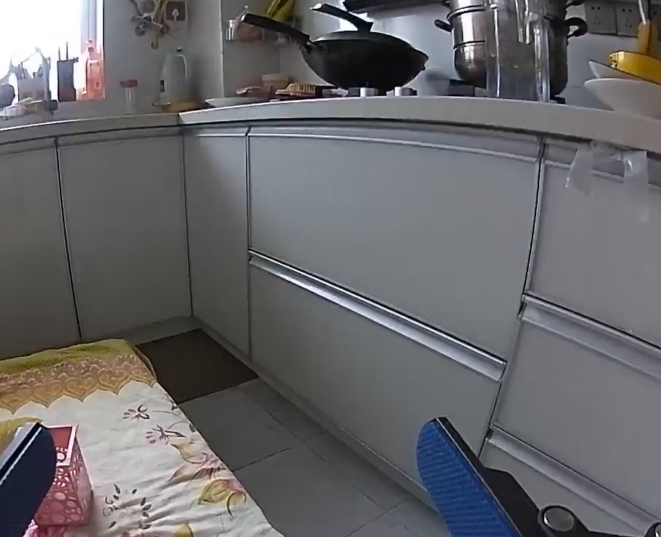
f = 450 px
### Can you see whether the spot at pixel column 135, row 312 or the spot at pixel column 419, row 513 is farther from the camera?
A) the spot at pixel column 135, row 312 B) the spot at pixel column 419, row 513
A

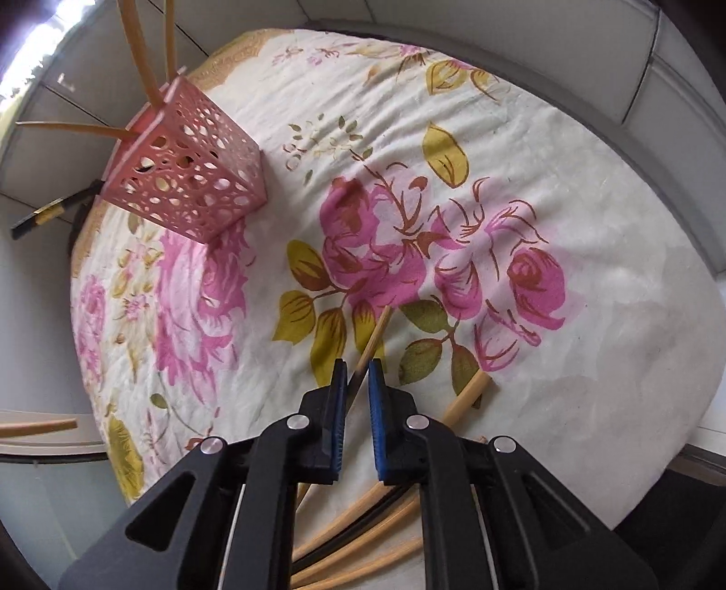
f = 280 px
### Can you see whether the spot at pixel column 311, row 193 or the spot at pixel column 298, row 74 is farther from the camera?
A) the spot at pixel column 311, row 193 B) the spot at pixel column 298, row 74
B

